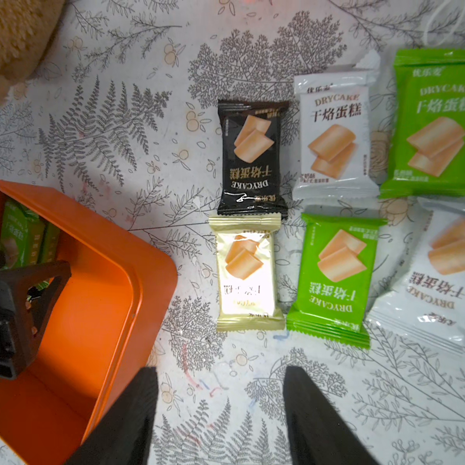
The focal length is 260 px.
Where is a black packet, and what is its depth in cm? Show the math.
Location: (251, 181)
Opposite edges: (223, 159), (279, 160)
Span in the image = √((279 − 223)² + (160 − 159)²) = 56 px
Physical span ≈ 4.2 cm
Depth = focal length × physical span ÷ span in the image = 260 × 4.2 ÷ 56 = 19.5 cm
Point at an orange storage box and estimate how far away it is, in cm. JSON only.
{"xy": [41, 410], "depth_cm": 25.2}
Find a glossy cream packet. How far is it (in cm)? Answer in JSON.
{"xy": [245, 255], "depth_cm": 19.1}
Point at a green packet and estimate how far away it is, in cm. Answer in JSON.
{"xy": [442, 78], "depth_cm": 15.4}
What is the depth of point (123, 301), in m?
0.245
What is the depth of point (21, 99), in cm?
28.2
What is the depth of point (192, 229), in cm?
22.4
